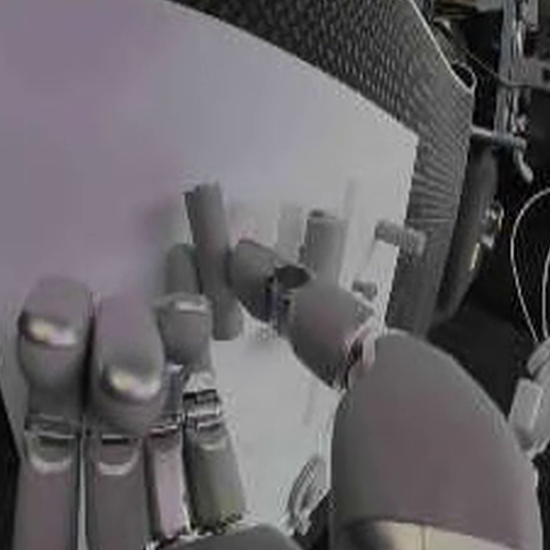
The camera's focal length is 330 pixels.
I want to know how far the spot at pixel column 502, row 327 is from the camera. 214.4 cm
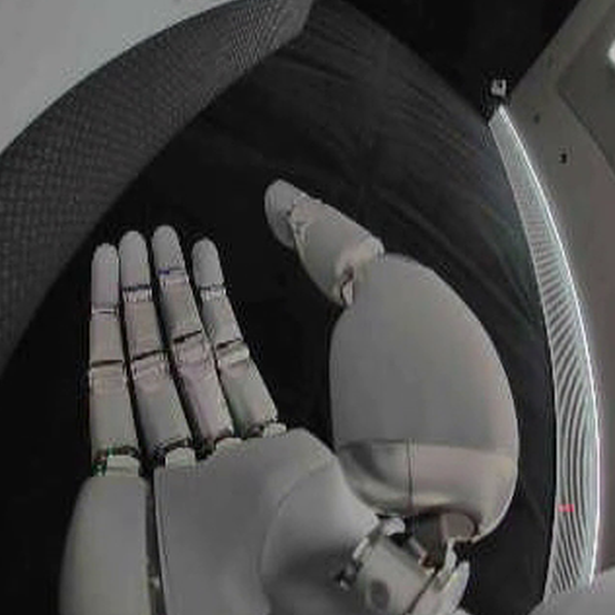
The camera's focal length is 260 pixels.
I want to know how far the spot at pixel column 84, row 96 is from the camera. 12.1 cm
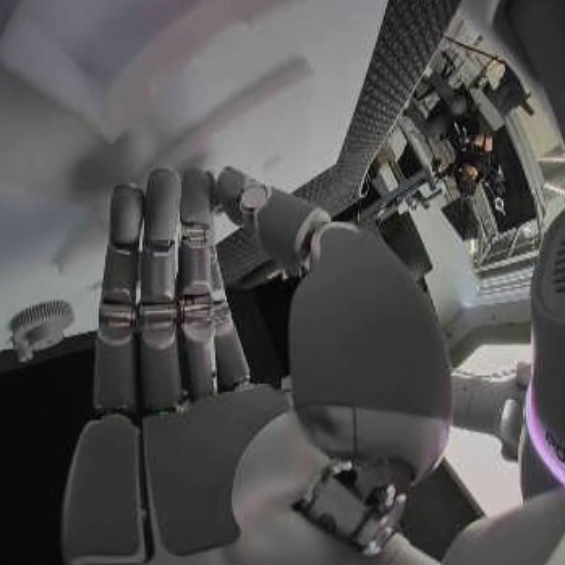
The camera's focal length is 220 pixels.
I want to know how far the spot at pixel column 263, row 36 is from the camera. 6.2 cm
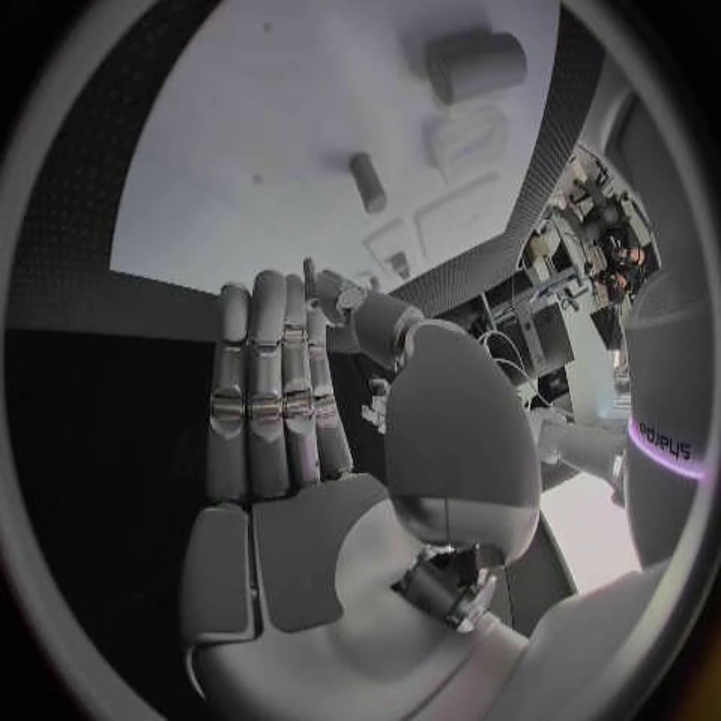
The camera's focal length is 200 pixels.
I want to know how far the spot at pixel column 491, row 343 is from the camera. 105.5 cm
